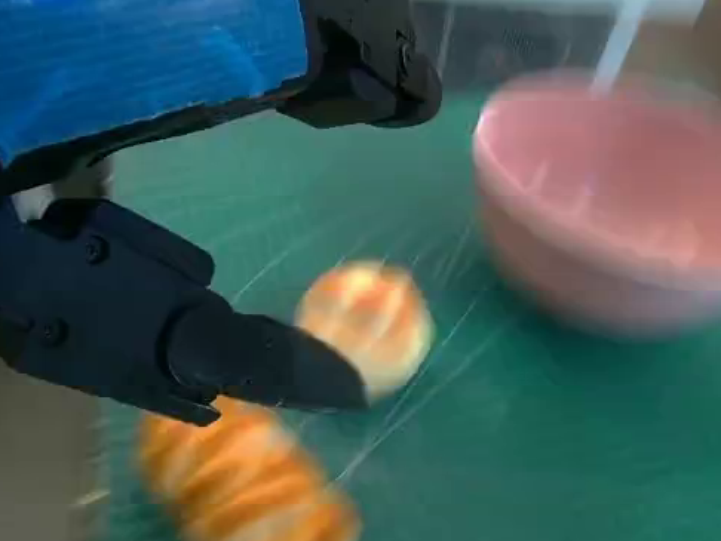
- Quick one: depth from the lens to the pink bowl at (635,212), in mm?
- About 427 millimeters from the camera.
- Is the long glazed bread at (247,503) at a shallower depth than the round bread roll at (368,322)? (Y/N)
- Y
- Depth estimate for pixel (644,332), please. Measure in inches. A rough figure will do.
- Pixel (644,332) sits about 15 inches away.
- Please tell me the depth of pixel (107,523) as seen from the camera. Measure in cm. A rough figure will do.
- Approximately 27 centimeters.
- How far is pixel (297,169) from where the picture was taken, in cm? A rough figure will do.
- Roughly 47 centimeters.
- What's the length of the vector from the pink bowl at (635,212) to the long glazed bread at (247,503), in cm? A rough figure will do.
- Around 34 centimeters, point to point.
